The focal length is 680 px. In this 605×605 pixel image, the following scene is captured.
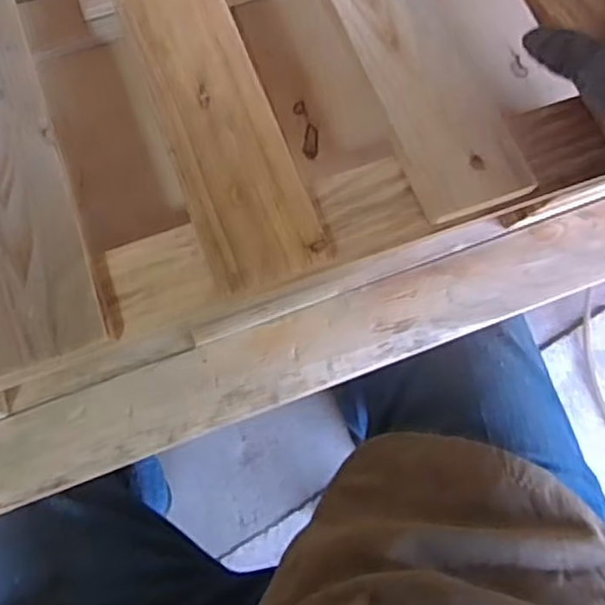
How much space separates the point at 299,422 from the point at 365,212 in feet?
2.386

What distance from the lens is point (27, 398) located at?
1.651 feet

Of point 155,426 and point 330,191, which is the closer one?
point 330,191

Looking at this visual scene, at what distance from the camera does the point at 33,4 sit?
582mm

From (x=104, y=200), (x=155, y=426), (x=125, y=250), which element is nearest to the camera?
(x=125, y=250)

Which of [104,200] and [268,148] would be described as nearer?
[268,148]

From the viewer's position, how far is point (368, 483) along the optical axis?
58.6 cm

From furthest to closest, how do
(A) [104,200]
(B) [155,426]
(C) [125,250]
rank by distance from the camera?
(A) [104,200] → (B) [155,426] → (C) [125,250]

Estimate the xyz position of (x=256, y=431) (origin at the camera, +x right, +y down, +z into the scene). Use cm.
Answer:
(-8.1, 20.5, 114.5)

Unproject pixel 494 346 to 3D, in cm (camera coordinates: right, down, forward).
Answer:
(16.8, 3.4, 63.2)

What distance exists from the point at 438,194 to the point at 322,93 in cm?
19.9

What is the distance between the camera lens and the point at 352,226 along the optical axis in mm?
451

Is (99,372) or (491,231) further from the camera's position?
(491,231)

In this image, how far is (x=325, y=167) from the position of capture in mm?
584

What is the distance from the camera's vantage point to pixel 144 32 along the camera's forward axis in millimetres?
445

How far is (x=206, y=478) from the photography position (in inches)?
43.91

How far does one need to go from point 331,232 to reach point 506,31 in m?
0.325

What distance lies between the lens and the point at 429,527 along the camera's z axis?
52.8 cm

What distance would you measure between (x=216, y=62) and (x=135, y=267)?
0.497 ft

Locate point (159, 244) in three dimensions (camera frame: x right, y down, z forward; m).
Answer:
(-0.095, -0.039, 0.432)

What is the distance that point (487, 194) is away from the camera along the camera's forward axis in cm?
45.4

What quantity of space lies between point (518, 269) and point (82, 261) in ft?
1.140

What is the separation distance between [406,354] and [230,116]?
23.3 centimetres
